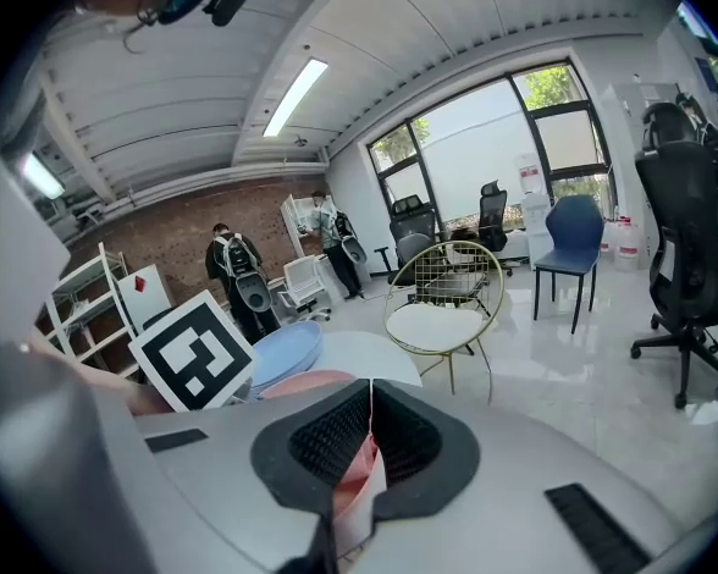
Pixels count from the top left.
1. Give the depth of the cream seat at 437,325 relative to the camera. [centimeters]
66.9 cm
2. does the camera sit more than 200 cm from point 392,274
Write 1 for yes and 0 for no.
0
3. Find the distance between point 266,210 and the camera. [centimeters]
288.1 cm
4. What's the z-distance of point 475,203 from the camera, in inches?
87.0 in
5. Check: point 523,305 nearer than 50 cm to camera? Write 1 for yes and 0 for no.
0
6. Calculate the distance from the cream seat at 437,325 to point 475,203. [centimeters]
244.6 cm
